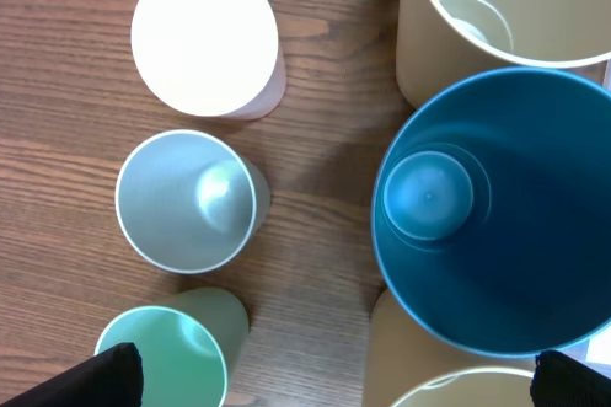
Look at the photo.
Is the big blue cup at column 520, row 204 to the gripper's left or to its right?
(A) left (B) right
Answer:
B
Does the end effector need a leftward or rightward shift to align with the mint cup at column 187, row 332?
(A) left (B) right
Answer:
A
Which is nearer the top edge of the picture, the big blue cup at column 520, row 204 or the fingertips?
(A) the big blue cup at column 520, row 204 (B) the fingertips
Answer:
A
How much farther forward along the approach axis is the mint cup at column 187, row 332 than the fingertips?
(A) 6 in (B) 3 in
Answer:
A
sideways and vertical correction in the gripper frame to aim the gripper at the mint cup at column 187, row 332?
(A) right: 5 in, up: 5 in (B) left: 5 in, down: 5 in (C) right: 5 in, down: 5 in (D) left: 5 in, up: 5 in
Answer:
B
